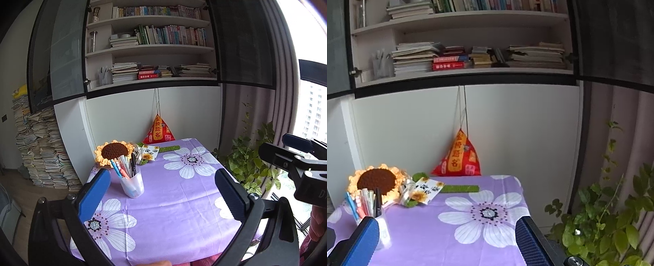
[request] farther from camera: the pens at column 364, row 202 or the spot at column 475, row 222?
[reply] the spot at column 475, row 222
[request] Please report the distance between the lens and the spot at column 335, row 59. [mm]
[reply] 692 mm
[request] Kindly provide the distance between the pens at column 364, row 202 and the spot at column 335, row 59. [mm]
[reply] 688 mm
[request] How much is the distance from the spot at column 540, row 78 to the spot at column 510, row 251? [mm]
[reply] 714 mm
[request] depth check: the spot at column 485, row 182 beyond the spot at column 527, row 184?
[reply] no
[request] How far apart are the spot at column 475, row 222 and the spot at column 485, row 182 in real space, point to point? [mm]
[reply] 203 mm
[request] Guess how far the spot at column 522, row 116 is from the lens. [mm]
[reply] 908 mm
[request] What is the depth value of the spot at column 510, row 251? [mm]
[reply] 404 mm
